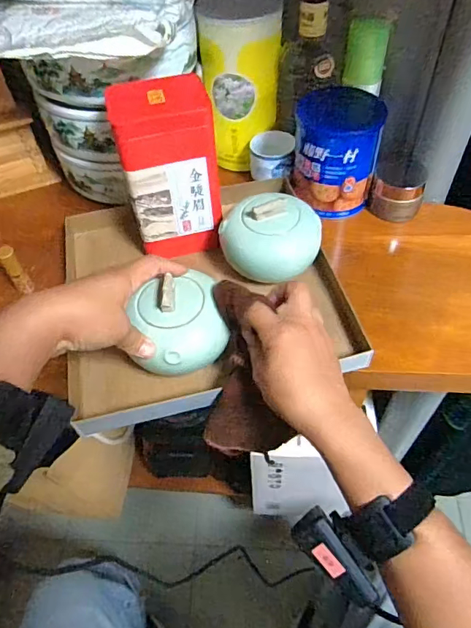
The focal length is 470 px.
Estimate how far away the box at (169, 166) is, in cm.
50.5
